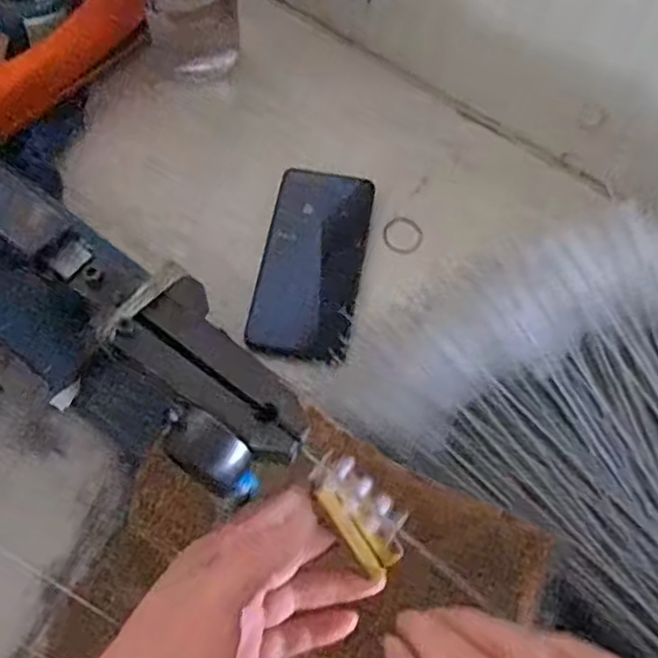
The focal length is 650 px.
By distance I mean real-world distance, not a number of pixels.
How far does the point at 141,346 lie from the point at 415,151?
1.133 feet

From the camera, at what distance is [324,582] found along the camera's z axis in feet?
1.056

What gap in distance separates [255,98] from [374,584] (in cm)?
43.3

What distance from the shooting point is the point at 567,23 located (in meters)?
0.481

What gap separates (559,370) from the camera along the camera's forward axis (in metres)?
0.406

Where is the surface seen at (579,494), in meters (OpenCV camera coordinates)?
(0.147, 0.097, 0.399)

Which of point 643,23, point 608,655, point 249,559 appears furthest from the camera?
point 643,23

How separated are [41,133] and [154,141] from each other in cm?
9.3

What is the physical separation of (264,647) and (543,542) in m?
0.168

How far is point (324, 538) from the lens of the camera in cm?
32.6

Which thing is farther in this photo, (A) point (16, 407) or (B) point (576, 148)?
(B) point (576, 148)

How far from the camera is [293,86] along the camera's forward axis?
592mm

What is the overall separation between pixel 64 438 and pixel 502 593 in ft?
0.982

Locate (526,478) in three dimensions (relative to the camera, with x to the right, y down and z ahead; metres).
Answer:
(0.117, 0.089, 0.400)

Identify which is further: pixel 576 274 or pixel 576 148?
pixel 576 148

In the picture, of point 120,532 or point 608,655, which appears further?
point 120,532

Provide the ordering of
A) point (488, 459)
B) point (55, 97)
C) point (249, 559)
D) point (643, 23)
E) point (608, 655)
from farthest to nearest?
point (55, 97)
point (643, 23)
point (488, 459)
point (249, 559)
point (608, 655)

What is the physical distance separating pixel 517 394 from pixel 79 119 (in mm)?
424

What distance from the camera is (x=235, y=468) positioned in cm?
29.9

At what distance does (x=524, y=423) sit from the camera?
1.320 ft

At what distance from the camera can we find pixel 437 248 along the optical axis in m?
0.529

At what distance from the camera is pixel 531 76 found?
52.7cm

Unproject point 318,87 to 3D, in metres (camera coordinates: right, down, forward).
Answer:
(-0.011, -0.221, 0.593)
